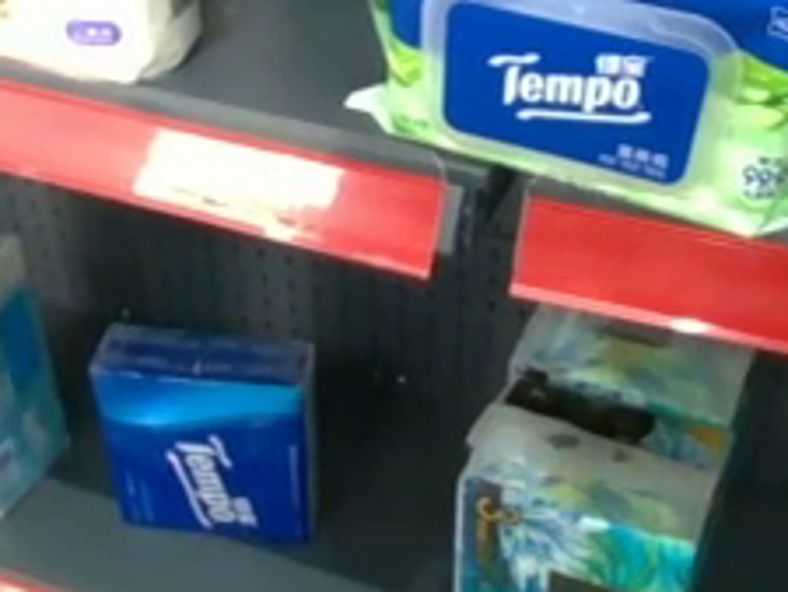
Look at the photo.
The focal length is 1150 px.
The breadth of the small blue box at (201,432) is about 152 millimetres.
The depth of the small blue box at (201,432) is 801 millimetres.
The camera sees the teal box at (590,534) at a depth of 617 millimetres.
